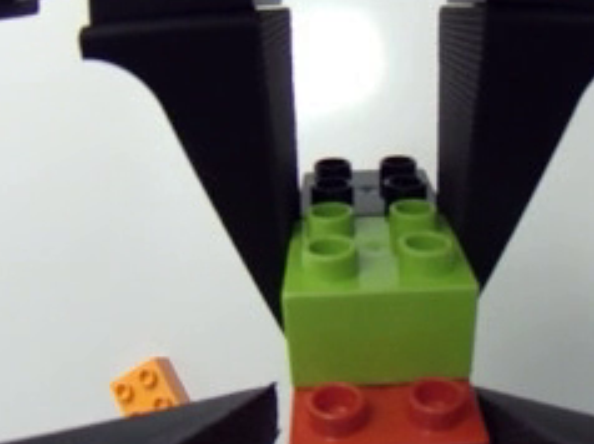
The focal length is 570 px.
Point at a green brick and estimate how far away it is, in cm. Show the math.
Position in the image: (380, 283)
Edges: (282, 298), (476, 287)
Size in the image = sqrt((476 - 282)^2 + (298 - 287)^2) = 194 px
Physical size: about 3.1 cm
Depth = focal length * physical size / size in the image = 570 * 3.1 / 194 = 9.1 cm
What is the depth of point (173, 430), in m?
0.064
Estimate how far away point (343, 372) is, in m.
0.095
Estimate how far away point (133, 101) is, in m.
0.322
